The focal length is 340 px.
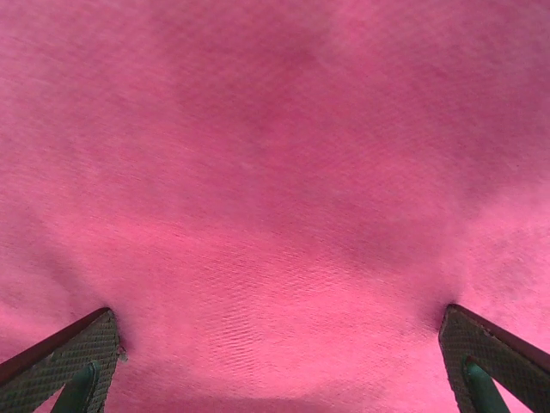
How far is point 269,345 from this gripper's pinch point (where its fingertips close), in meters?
0.010

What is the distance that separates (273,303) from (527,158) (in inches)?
2.85

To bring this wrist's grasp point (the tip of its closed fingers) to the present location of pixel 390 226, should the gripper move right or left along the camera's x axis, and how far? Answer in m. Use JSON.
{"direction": "right", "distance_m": 0.028}

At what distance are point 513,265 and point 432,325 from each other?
28 millimetres

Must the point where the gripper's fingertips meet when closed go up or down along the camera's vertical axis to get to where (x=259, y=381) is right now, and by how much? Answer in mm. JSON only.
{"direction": "down", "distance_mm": 22}

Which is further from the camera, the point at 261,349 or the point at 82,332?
the point at 261,349

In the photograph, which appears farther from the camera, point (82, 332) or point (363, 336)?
point (363, 336)

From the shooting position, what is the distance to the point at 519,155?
7.7 centimetres

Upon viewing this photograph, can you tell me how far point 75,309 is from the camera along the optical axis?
94 millimetres

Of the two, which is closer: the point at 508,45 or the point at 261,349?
the point at 508,45

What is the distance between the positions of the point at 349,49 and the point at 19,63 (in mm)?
68

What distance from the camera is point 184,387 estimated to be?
4.26 inches

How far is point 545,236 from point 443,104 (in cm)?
4.7

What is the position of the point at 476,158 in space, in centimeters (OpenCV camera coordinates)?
(4.7, -1.2, 7.8)

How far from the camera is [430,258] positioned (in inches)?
3.50

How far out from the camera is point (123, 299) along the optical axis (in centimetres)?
9.3

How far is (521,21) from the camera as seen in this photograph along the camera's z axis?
6.6 centimetres

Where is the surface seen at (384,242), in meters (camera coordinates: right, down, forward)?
(0.028, 0.008, 0.087)

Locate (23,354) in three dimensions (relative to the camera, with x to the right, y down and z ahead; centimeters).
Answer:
(-5.1, 2.9, 6.8)

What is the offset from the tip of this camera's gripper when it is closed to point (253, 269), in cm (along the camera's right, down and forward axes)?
(-0.7, -1.7, -0.6)

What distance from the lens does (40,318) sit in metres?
0.096

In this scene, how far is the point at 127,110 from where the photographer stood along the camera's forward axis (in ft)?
0.237

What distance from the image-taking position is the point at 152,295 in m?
0.093

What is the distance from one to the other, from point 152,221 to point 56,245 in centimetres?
2.7

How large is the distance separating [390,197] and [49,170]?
0.265ft
